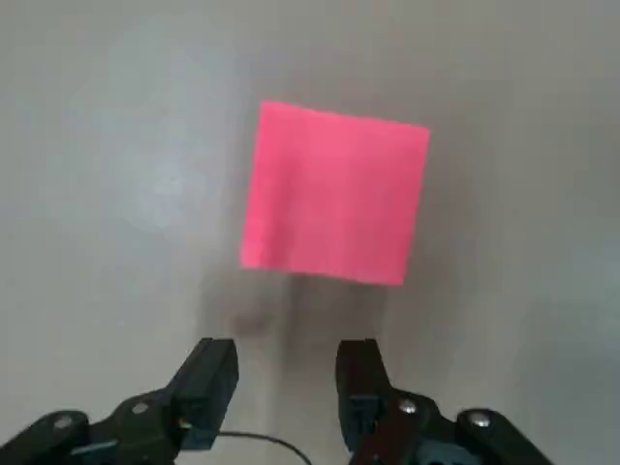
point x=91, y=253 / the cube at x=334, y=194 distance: 129 mm
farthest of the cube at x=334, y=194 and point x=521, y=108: Point x=521, y=108
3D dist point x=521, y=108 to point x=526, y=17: 45 mm
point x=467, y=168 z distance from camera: 198 mm
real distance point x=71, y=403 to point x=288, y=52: 208 mm
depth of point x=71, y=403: 191 mm
